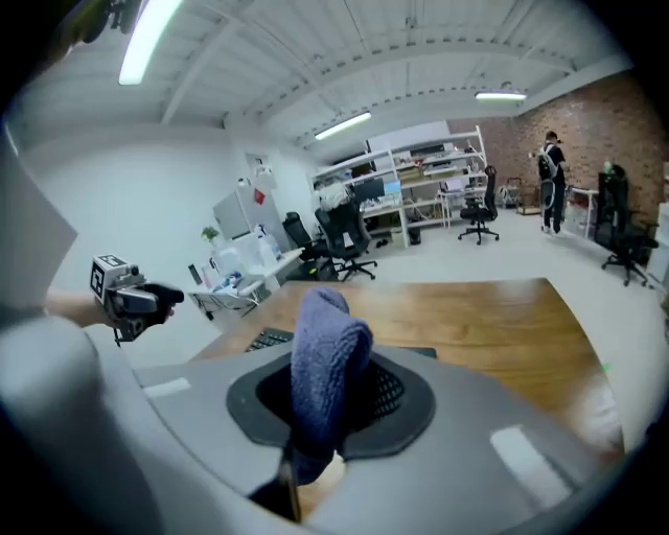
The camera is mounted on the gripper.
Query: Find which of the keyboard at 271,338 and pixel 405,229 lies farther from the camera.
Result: pixel 405,229
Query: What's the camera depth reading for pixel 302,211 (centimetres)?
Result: 312
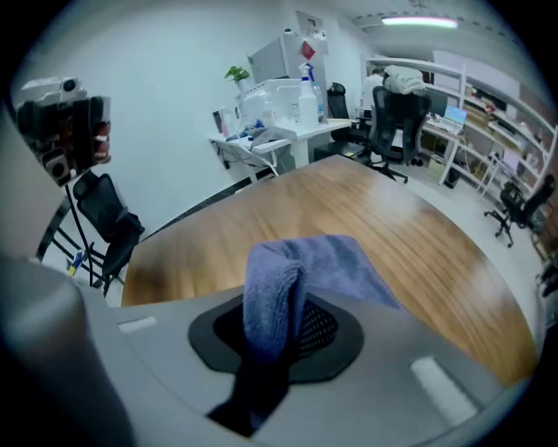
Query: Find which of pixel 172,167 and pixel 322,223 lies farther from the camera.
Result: pixel 172,167
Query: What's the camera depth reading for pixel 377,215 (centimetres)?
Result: 18
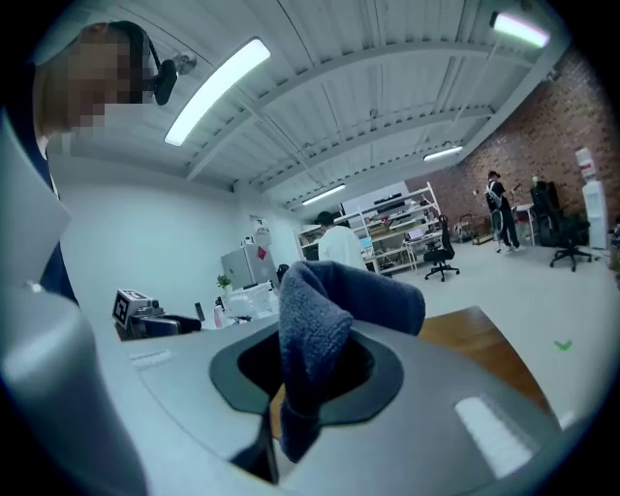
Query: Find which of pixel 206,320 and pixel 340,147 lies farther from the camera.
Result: pixel 340,147
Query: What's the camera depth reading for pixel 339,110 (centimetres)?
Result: 160
